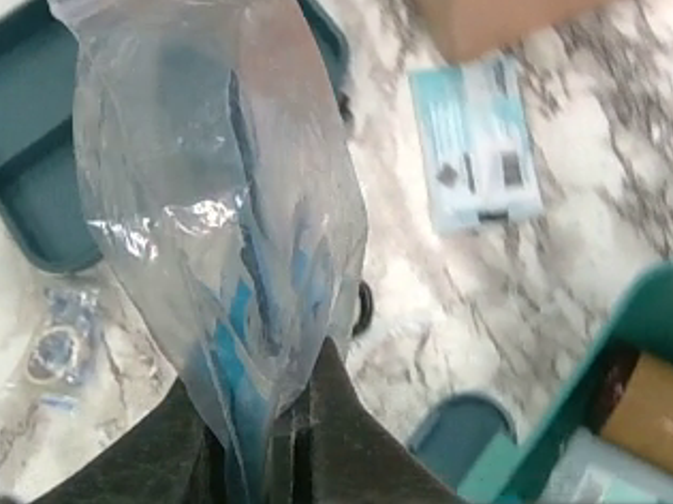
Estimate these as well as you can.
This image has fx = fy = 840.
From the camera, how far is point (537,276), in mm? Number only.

439

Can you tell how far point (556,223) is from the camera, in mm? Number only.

448

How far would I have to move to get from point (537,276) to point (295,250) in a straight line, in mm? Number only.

341

